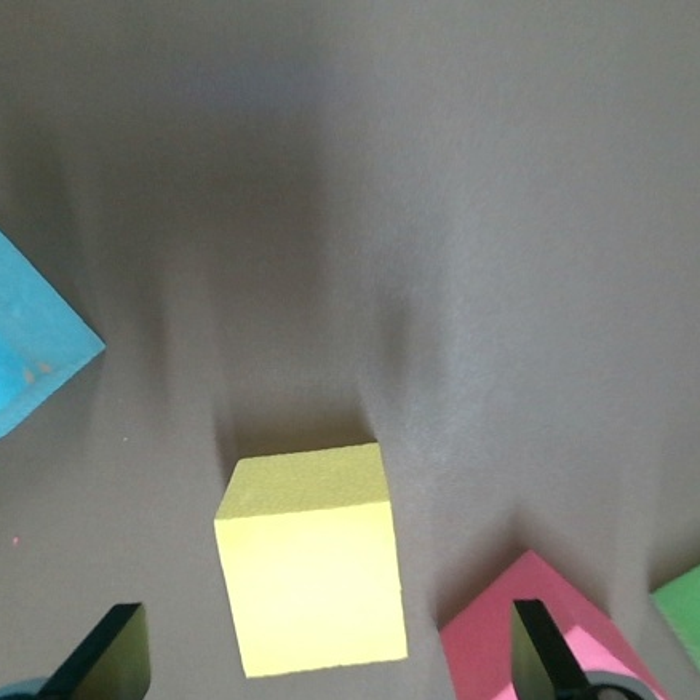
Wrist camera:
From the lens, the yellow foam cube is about 0.206 m away.
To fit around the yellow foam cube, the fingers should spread 0.057 m.
